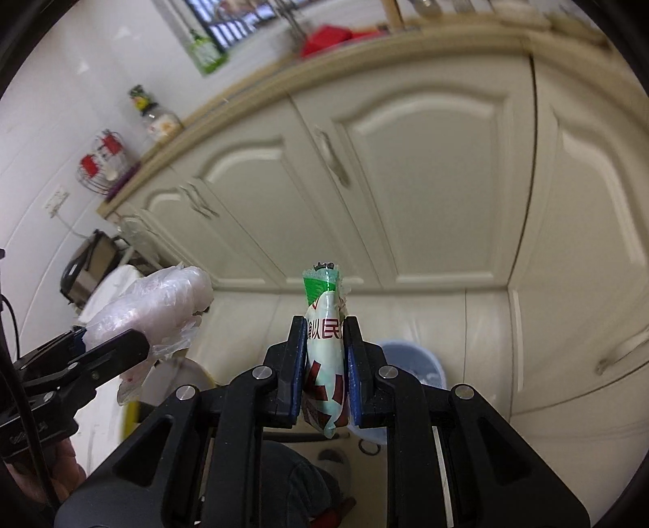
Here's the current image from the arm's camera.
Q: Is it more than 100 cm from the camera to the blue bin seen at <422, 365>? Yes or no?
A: no
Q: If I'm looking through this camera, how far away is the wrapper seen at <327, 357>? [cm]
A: 9.6 cm from the camera.
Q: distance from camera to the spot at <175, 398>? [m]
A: It's about 0.061 m away.
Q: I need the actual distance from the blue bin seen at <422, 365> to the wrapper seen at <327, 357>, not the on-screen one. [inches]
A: Around 25.7 in, point to point.
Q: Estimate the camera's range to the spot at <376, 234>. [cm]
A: The camera is 64.9 cm from the spot at <376, 234>.
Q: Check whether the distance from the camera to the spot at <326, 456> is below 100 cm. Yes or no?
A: yes
